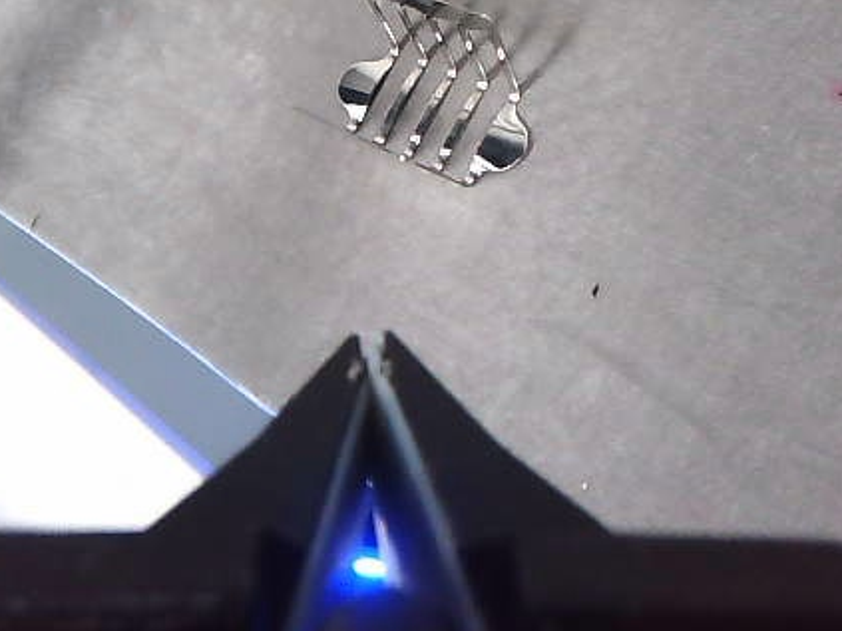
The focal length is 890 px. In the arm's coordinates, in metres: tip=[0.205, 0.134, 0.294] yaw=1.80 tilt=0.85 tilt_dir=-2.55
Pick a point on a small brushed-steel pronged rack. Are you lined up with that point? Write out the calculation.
Small brushed-steel pronged rack: pixel (436, 92)
Going straight down, the gripper lands at: (634, 518)
Gap right in the image ≈ -0.076 m
Gap up in the image ≈ 0.209 m
Image right, in the arm's axes = (cos(yaw), sin(yaw)) = (cos(1.80), sin(1.80)) = (-0.227, 0.974)
Image up, in the arm's axes = (-sin(yaw), cos(yaw)) = (-0.974, -0.227)
Move = gap right × image right + gap up × image up = -0.076 × (-0.227, 0.974) + 0.209 × (-0.974, -0.227) = (-0.186, -0.121) m
New position = tip + move = (0.205, 0.134) + (-0.186, -0.121) = (0.019, 0.013) m
Length of the move = √((-0.186)² + (-0.121)²) = 0.222 m
Lined up (within 0.02 m)? 0.222 ≥ 0.02, so no
